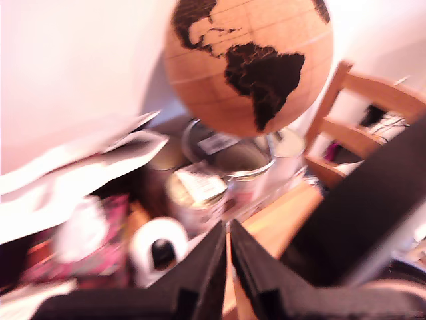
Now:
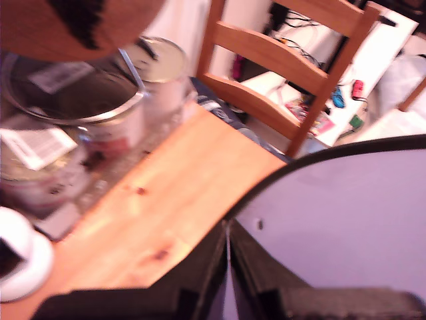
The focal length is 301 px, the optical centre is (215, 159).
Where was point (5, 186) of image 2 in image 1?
[178, 209]
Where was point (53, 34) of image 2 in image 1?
[243, 121]
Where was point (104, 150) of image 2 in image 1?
[236, 199]
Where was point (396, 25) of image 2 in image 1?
out of view
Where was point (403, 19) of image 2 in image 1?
out of view
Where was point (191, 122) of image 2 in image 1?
[295, 192]
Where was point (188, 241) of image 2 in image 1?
hidden
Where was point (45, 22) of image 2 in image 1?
[243, 115]
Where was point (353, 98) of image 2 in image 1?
out of view
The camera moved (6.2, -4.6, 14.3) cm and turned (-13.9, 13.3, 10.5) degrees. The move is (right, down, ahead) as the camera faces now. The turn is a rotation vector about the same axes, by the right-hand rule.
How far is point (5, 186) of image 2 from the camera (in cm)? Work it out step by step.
Same point in image 1: (178, 209)
Lens distortion: small
Without the rotation = (178, 209) rotated by (13.9, -13.3, -10.5) degrees = (108, 149)
Parallax in x = 108 − 5 = 103 px
Pixels from centre = 108 − 215 = -107 px
Depth = (focal length × move right − pixels from centre × move ahead) ÷ parallax = (301 × 6.2 − (-107) × 14.3) ÷ 103 = (1866.2 − (-1530.1)) ÷ 103 = 3396.3 ÷ 103 = 33.0 cm
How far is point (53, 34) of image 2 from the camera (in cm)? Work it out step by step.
Same point in image 1: (243, 121)
Lens distortion: small
Without the rotation = (243, 121) rotated by (13.9, -13.3, -10.5) degrees = (157, 44)
Parallax in x = 157 − 53 = 104 px
Pixels from centre = 157 − 215 = -58 px
Depth = (focal length × move right − pixels from centre × move ahead) ÷ parallax = (301 × 6.2 − (-58) × 14.3) ÷ 104 = (1866.2 − (-829.4)) ÷ 104 = 2695.6 ÷ 104 = 25.9 cm
